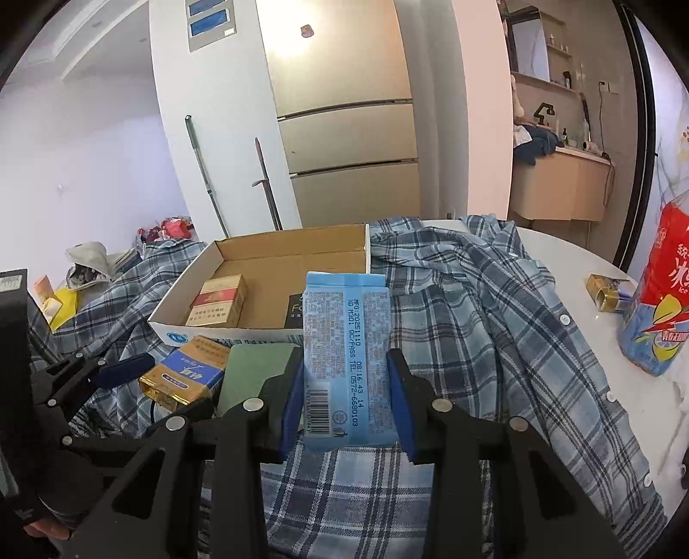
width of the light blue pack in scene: 3 centimetres.
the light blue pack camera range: 10 centimetres.
